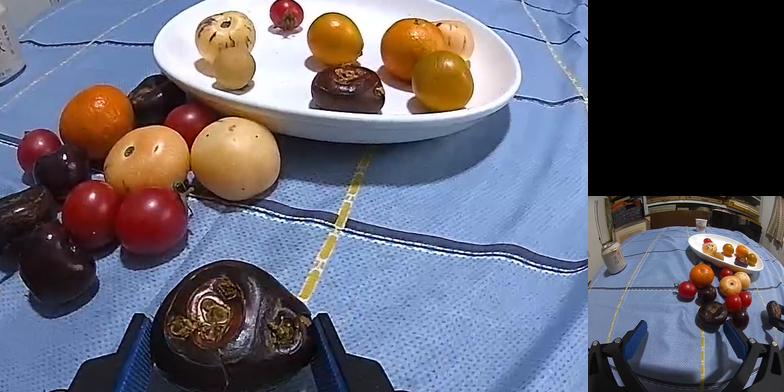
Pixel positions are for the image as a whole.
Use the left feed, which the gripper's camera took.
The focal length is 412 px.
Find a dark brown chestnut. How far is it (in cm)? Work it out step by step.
Location: (233, 329)
Edge pixels: (170, 381), (286, 288)
Size in pixels = sqrt((286 - 170)^2 + (381 - 288)^2) = 149 px
Actual size ≈ 4.3 cm
Distance from the camera = focal length * actual size / size in pixels = 412 * 4.3 / 149 = 11.9 cm
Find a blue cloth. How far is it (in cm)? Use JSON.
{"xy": [496, 300], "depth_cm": 13.7}
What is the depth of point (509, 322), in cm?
13.0
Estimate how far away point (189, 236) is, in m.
0.185
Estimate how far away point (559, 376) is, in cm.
10.1
